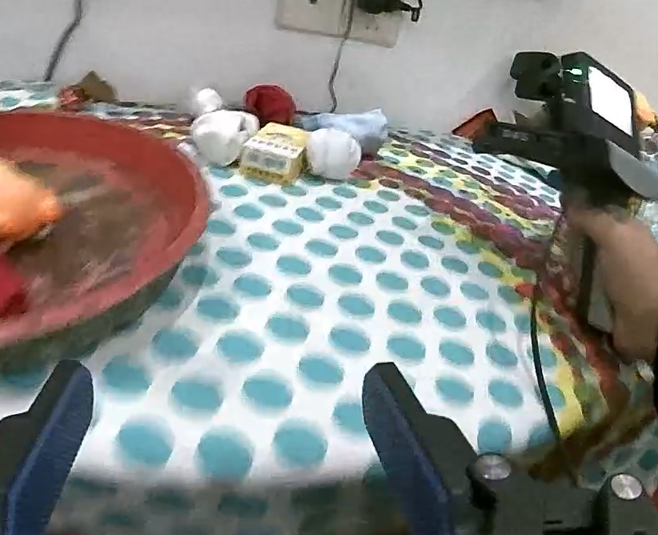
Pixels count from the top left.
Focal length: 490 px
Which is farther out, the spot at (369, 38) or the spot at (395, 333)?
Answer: the spot at (369, 38)
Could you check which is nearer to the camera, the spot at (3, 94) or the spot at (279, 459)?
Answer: the spot at (279, 459)
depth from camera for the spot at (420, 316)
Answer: 319 mm
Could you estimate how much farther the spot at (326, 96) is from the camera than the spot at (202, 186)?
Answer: 340 mm
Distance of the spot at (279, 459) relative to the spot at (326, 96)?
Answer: 557 mm
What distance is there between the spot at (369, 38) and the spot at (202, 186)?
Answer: 424 mm
